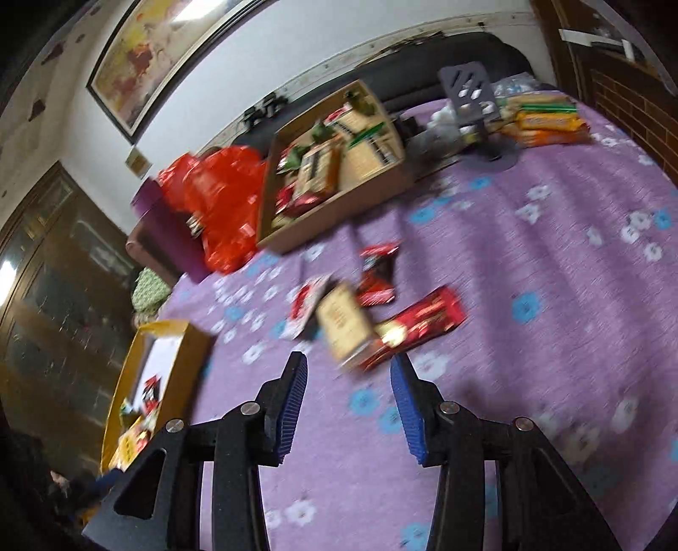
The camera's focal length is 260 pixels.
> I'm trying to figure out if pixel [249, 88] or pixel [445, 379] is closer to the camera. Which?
pixel [445, 379]
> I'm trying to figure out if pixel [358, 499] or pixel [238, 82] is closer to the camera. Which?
pixel [358, 499]
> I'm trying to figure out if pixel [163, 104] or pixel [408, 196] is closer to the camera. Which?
pixel [408, 196]
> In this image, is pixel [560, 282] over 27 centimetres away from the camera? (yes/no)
no
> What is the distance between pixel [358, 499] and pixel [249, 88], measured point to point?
191 centimetres
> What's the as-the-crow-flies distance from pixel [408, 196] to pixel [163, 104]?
219 centimetres
